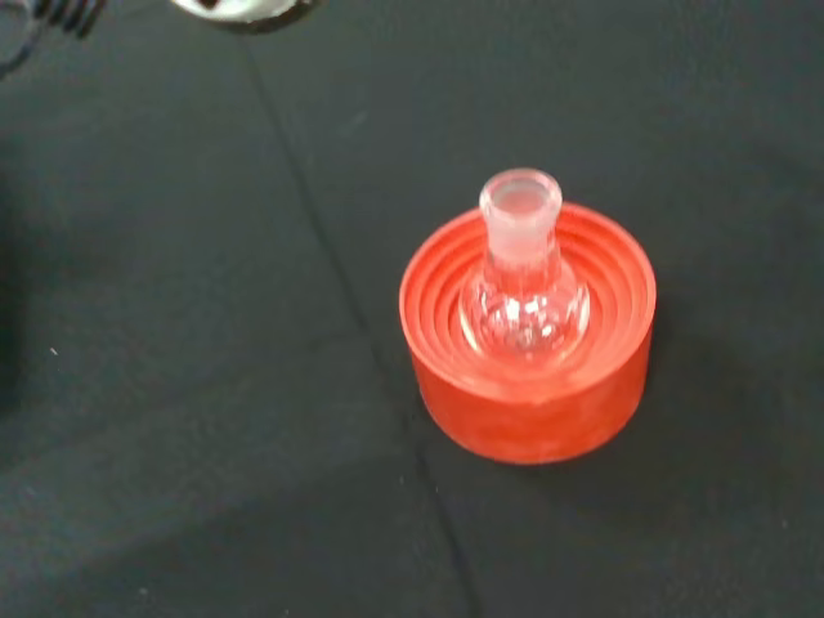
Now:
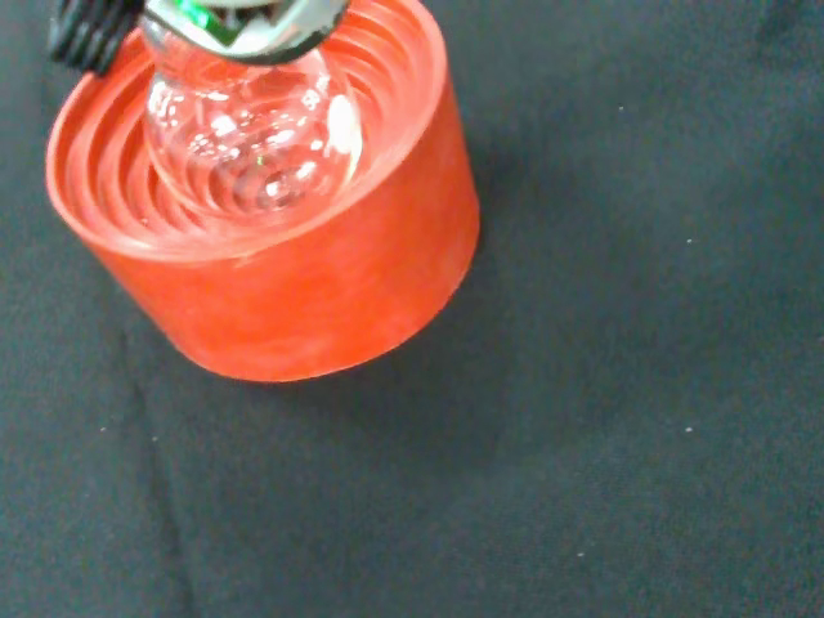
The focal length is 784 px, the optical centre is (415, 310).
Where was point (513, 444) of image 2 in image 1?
[673, 524]
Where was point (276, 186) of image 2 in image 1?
[534, 344]
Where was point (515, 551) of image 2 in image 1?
[676, 590]
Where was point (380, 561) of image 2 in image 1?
[592, 586]
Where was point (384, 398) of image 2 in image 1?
[588, 483]
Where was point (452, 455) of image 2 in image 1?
[635, 526]
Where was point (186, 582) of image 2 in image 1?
[470, 584]
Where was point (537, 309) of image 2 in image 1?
[687, 436]
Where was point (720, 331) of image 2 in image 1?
[806, 467]
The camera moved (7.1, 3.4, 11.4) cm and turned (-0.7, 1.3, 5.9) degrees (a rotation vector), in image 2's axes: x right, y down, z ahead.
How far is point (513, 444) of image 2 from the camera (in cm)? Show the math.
Same point in image 1: (673, 524)
Lens distortion: small
Corrected for the turn = (673, 524) rotated by (0.7, -1.3, -5.9) degrees = (673, 486)
Parallax in x = 673 − 513 = 160 px
Pixels from centre = 673 − 415 = 258 px
Depth = (focal length × move right − pixels from centre × move ahead) ÷ parallax = (784 × 7.1 − 258 × 11.4) ÷ 160 = (5566.4 − 2941.2) ÷ 160 = 2625.2 ÷ 160 = 16.4 cm
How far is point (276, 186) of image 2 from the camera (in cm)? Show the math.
Same point in image 1: (534, 344)
Lens distortion: small
Corrected for the turn = (534, 344) rotated by (0.7, -1.3, -5.9) degrees = (518, 323)
Parallax in x = 518 − 276 = 242 px
Pixels from centre = 518 − 415 = 103 px
Depth = (focal length × move right − pixels from centre × move ahead) ÷ parallax = (784 × 7.1 − 103 × 11.4) ÷ 242 = (5566.4 − 1174.2) ÷ 242 = 4392.2 ÷ 242 = 18.1 cm
